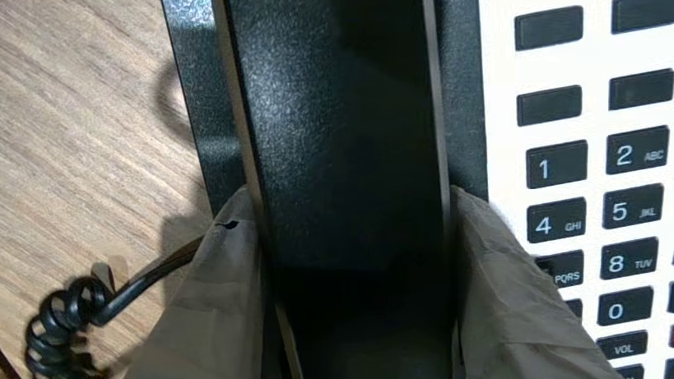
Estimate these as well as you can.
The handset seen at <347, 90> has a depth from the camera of 10.5 centimetres.
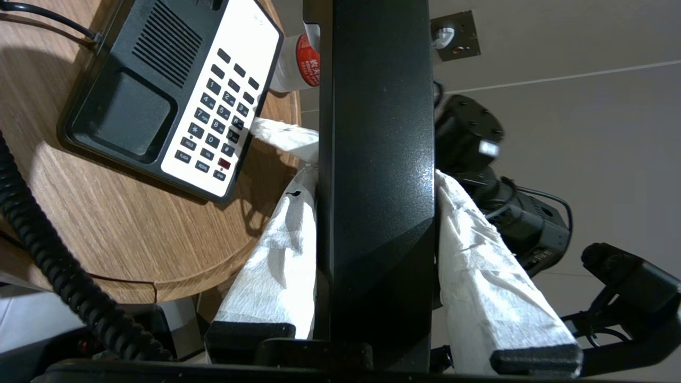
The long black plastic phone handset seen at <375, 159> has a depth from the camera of 9.7 centimetres.
